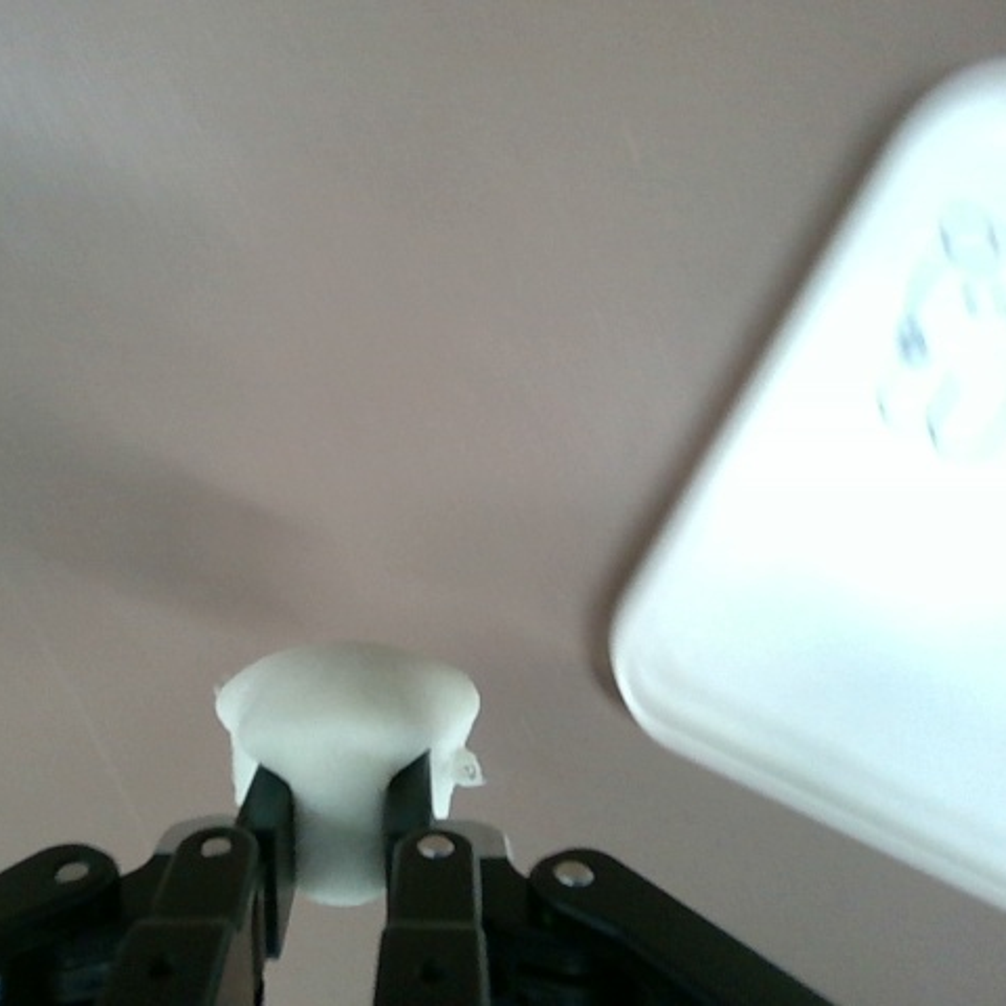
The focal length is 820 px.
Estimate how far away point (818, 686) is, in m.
0.27
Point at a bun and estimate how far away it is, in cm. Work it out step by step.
Location: (348, 713)
Endpoints: (346, 646), (346, 906)
Apparent size = 906 - 646 = 260 px
Real size ≈ 4.5 cm
Distance from the camera = focal length * real size / apparent size = 820 * 4.5 / 260 = 14.2 cm
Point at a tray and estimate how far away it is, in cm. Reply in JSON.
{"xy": [851, 629], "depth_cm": 26.4}
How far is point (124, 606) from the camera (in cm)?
26.4
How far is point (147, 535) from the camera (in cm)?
25.9
